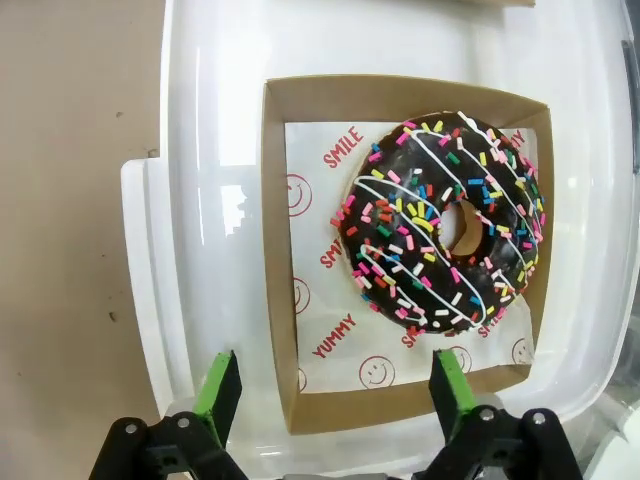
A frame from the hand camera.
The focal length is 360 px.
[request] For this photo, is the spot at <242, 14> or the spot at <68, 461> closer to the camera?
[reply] spot at <242, 14>
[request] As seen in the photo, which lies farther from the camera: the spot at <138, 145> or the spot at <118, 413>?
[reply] spot at <118, 413>
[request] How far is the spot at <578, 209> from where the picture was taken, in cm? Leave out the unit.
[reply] 19.2
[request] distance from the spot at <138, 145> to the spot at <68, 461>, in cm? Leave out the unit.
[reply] 22.4
